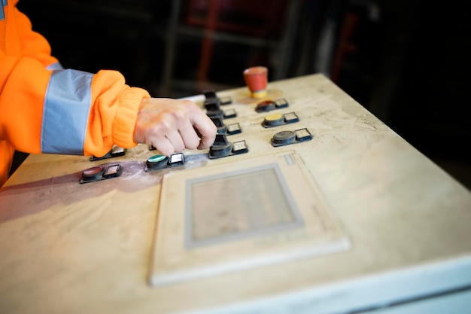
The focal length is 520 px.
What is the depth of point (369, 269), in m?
0.525
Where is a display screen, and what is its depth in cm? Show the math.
Pixel: (238, 206)
Edge pixels: (187, 214), (291, 197)
Apparent size = sqrt((291 - 187)^2 + (214 - 197)^2) = 105 px
Actual size ≈ 12.4 cm
Depth = focal length * actual size / apparent size = 520 * 12.4 / 105 = 61.4 cm
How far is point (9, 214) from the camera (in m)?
0.689
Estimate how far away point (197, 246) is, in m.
0.568
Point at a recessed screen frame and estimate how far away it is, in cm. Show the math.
Pixel: (247, 238)
Edge pixels: (155, 236), (326, 203)
Apparent size = sqrt((326 - 155)^2 + (236 - 203)^2) = 174 px
Actual size ≈ 19.4 cm
Depth = focal length * actual size / apparent size = 520 * 19.4 / 174 = 58.0 cm
